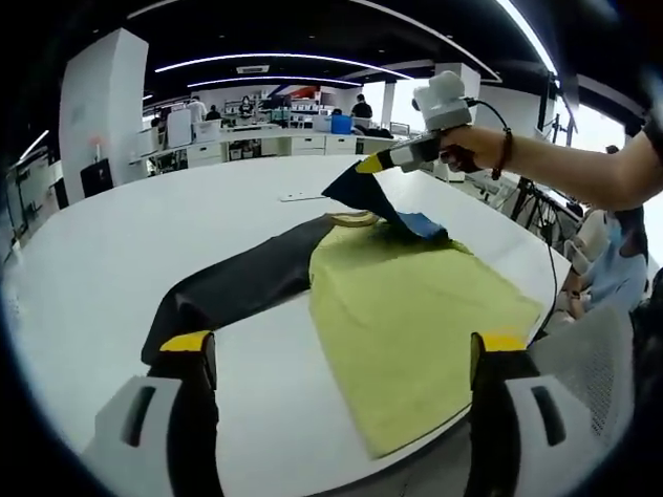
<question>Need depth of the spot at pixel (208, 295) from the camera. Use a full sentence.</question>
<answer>Relative to the camera, the spot at pixel (208, 295) sits at a depth of 27.1cm.</answer>
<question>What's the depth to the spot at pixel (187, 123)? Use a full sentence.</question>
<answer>The estimated depth of the spot at pixel (187, 123) from the camera is 164.3cm.</answer>
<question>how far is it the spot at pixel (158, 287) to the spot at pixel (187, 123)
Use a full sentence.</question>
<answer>The real-world distance between the spot at pixel (158, 287) and the spot at pixel (187, 123) is approximately 226.7cm.</answer>
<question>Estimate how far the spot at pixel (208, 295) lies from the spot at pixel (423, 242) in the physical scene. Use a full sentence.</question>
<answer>Going straight from the spot at pixel (423, 242) to the spot at pixel (208, 295) covers 39.4cm.</answer>
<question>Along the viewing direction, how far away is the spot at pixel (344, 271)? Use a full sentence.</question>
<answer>The spot at pixel (344, 271) lies at roughly 33.4cm from the camera.</answer>
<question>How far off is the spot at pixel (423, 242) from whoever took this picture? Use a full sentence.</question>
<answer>In this image, the depth of the spot at pixel (423, 242) is roughly 41.9cm.</answer>
